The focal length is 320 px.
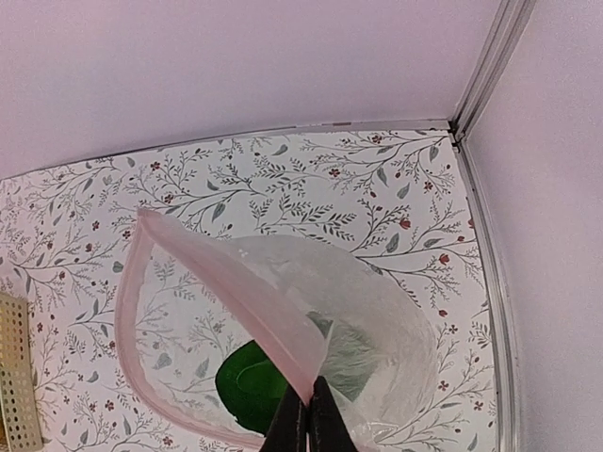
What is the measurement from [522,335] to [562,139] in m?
0.269

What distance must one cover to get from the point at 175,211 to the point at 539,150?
51.9 cm

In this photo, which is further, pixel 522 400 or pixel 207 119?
pixel 207 119

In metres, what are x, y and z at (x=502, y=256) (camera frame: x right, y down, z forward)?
(0.294, 0.047, 0.410)

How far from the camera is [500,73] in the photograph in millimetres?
372

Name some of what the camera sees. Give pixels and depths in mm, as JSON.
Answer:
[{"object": "smooth lilac side panel", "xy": [556, 235], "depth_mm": 305}]

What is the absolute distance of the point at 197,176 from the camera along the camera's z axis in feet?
1.591

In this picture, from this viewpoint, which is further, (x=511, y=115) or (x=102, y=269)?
(x=102, y=269)

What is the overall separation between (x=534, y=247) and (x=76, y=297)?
2.240 feet

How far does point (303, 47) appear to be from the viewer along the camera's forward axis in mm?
373

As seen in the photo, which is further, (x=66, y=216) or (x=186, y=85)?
(x=66, y=216)

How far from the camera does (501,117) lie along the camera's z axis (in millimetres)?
398

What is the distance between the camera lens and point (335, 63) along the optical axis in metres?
0.400

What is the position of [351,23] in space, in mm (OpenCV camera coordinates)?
(60, -248, 339)

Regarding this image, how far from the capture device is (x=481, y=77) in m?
0.391

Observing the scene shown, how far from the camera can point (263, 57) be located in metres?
0.385

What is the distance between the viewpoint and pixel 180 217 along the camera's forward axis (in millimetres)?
460

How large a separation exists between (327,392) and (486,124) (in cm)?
50.9
